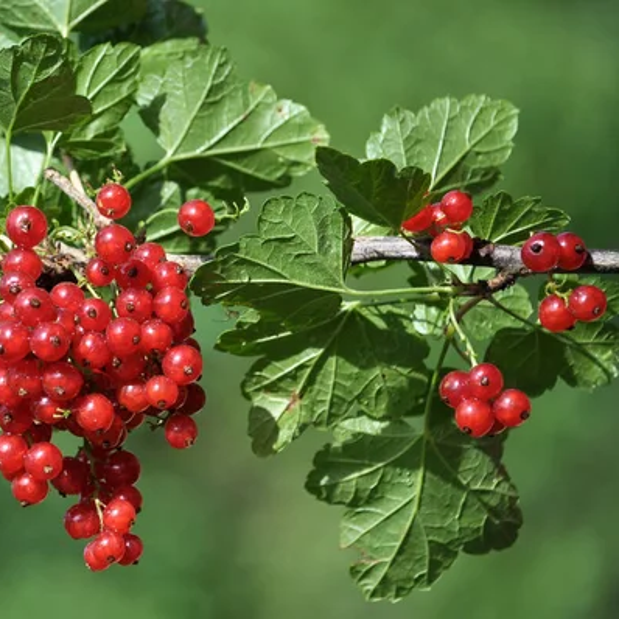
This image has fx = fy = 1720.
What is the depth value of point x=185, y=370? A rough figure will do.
Approximately 37 centimetres.
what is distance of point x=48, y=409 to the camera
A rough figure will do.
Approximately 38 centimetres.
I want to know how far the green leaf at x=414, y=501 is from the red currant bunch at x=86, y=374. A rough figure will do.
Approximately 10 centimetres.
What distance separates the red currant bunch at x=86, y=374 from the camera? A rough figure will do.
Approximately 38 centimetres.
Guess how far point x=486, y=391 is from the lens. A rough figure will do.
Approximately 39 centimetres.
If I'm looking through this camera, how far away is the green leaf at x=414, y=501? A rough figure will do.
Approximately 44 centimetres.
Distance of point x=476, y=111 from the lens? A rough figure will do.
Approximately 42 centimetres.
